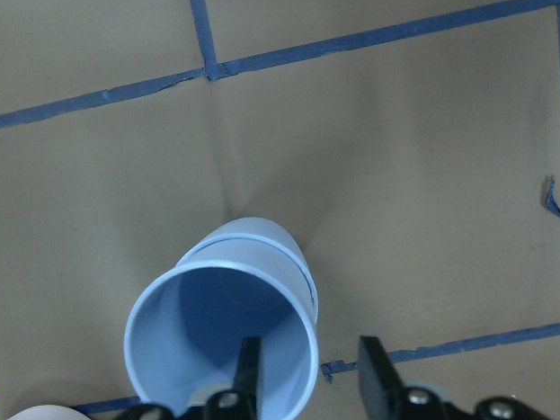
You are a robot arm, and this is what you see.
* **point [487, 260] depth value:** 30.7 centimetres
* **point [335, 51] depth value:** 28.4 centimetres
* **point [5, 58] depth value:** 29.4 centimetres
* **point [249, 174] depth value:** 30.3 centimetres
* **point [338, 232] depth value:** 30.8 centimetres
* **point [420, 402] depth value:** 11.2 centimetres
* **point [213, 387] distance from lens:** 20.0 centimetres
